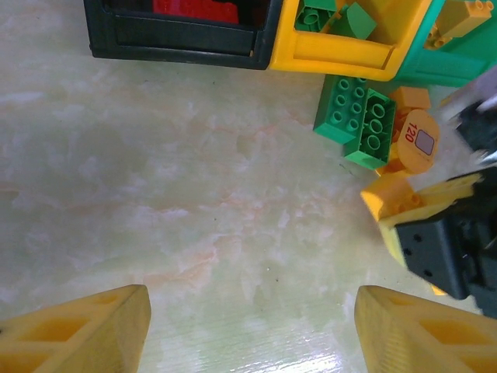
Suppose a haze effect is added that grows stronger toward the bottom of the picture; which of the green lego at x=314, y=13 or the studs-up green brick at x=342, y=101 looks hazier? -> The studs-up green brick.
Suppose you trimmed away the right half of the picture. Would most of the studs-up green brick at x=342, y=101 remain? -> No.
